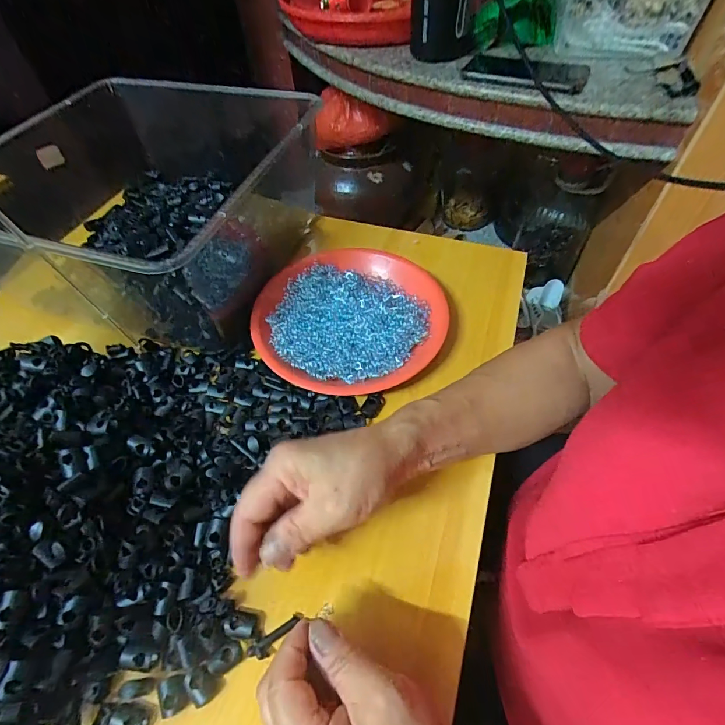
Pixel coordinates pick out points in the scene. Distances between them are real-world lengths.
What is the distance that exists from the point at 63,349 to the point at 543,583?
40.9cm

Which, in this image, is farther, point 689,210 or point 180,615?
point 689,210

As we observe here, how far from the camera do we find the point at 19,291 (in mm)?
440

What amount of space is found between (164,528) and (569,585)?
264mm

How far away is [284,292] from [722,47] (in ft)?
2.304

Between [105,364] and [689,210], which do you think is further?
[689,210]

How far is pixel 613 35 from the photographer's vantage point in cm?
61.5

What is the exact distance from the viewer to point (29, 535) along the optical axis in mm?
258

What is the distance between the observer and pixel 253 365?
15.84 inches

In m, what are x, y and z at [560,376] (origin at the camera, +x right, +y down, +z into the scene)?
(0.156, 0.011, 0.320)

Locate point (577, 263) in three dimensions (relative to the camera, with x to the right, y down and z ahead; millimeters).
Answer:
(536, -248, 1017)

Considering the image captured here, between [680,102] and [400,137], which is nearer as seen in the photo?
[680,102]

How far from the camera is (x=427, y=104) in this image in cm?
63.8

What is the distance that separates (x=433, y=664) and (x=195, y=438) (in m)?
0.240

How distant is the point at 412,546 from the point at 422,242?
36.5cm

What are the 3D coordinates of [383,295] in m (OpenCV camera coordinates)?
(0.022, -0.073, 0.439)

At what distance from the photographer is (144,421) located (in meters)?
0.344

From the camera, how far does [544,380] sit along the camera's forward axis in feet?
1.040

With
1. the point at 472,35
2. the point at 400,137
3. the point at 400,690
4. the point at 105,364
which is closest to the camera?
the point at 400,690

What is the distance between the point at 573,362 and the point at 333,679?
273mm

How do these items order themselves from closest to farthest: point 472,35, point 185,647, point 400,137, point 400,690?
1. point 400,690
2. point 185,647
3. point 472,35
4. point 400,137

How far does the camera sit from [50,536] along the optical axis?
0.859 ft

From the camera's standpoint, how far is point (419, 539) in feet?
1.011
